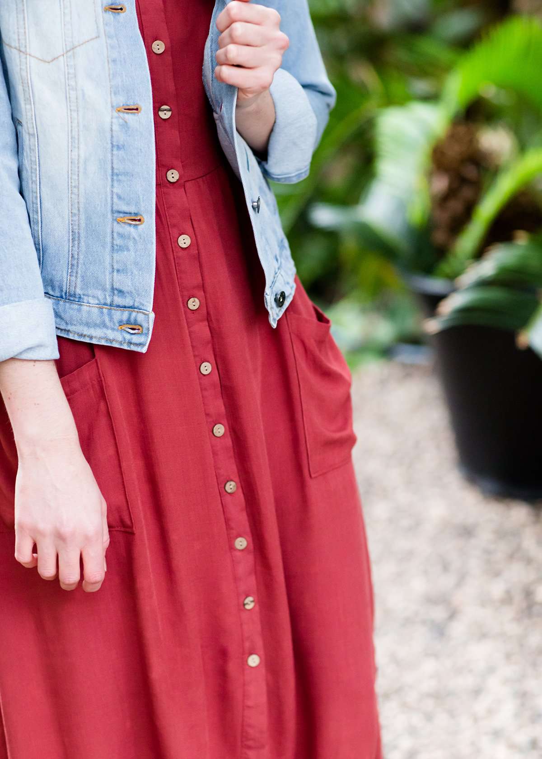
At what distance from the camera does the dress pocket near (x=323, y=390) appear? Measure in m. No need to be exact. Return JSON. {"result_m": 1.19}
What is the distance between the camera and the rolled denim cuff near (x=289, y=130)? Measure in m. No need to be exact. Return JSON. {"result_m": 1.14}
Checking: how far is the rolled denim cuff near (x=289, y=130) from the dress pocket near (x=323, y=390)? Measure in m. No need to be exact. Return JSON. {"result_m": 0.26}
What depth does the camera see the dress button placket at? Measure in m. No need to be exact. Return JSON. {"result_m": 1.10}
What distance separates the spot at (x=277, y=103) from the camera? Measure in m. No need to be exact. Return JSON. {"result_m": 1.11}
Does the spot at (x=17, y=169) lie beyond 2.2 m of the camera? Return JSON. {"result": false}
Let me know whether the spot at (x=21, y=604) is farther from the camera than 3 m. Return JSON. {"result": false}
